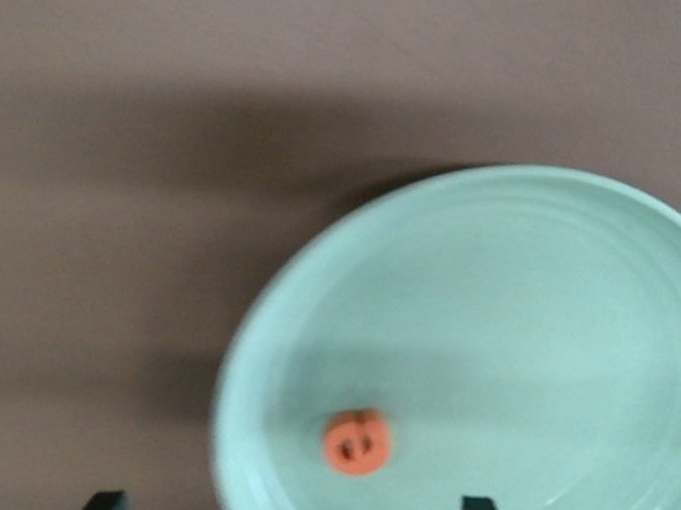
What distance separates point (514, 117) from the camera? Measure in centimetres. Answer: 22.2 centimetres
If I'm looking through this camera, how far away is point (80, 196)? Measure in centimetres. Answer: 22.2 centimetres
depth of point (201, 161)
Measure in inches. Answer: 8.7 inches
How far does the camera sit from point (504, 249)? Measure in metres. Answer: 0.229 metres
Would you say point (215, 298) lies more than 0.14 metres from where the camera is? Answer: yes
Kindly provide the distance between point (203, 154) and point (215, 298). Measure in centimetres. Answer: 5.1 centimetres
